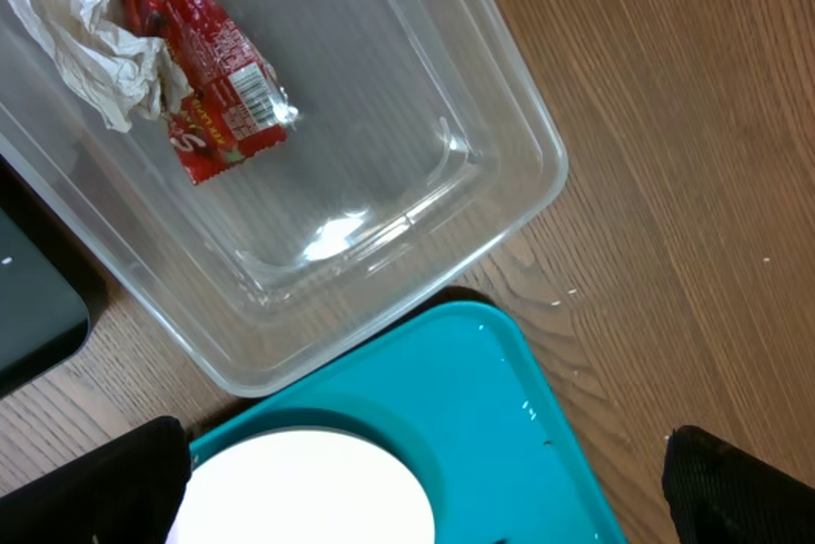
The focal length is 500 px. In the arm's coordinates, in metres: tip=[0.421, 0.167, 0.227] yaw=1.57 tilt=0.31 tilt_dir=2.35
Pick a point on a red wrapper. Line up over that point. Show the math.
Red wrapper: pixel (233, 119)
Spot straight below the gripper: (347, 234)
Offset right in the picture ≈ -0.059 m
Offset up in the picture ≈ 0.068 m
Picture right, in the arm's axes = (cos(yaw), sin(yaw)) = (cos(1.57), sin(1.57)) = (0.001, 1.000)
Picture up, in the arm's axes = (-sin(yaw), cos(yaw)) = (-1.000, 0.001)
Move = offset right * picture right + offset up * picture up = -0.059 * (0.001, 1.000) + 0.068 * (-1.000, 0.001) = (-0.068, -0.059) m
Target = tip + move = (0.421, 0.167) + (-0.068, -0.059) = (0.353, 0.108) m
Length of the move = sqrt((-0.068)^2 + (-0.059)^2) = 0.090 m
Already lined up (within 0.02 m)? 0.090 >= 0.02, so no
